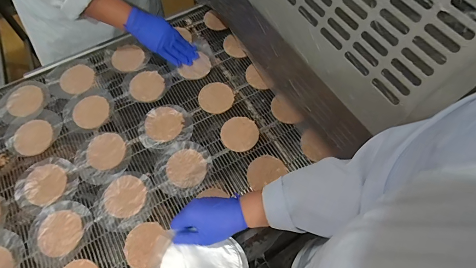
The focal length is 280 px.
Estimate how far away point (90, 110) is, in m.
0.673
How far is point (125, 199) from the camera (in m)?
0.580
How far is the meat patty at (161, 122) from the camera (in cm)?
66.0
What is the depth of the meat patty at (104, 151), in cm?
63.3
